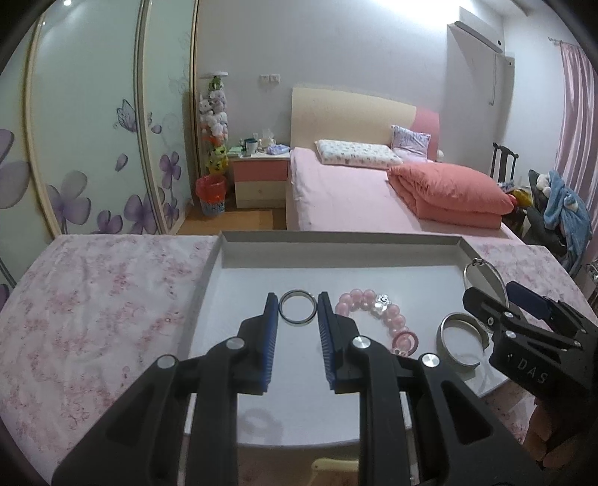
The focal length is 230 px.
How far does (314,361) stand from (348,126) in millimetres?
2029

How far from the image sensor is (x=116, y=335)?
15.5cm

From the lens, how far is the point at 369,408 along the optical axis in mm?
47

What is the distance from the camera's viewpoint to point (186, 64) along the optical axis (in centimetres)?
128.1

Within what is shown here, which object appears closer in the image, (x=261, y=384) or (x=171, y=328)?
(x=261, y=384)

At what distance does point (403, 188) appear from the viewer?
1.221 m

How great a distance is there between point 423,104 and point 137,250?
2484 mm

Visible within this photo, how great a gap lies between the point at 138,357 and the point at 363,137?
2130mm

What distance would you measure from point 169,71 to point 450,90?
8.474 feet

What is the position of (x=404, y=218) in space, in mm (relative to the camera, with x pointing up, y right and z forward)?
(127, 521, 1035)

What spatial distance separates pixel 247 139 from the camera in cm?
180.3

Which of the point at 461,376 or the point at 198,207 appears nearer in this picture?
the point at 461,376

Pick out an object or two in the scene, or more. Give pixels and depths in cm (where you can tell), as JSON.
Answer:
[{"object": "cream-coloured bangle", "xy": [333, 465]}, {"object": "nightstand", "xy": [262, 180], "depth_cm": 176.9}, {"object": "sliding wardrobe", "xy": [93, 131]}, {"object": "pink bed", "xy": [355, 202], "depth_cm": 112.0}, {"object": "pink bead bracelet", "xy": [374, 310]}, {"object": "wide silver cuff", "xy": [449, 355], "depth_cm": 15.1}]

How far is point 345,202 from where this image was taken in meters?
1.115

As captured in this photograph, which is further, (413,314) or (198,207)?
(198,207)

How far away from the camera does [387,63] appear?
1501mm

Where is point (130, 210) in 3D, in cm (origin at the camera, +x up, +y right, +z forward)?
(18.6, -93.2, 101.9)

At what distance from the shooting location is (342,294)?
22.4 centimetres
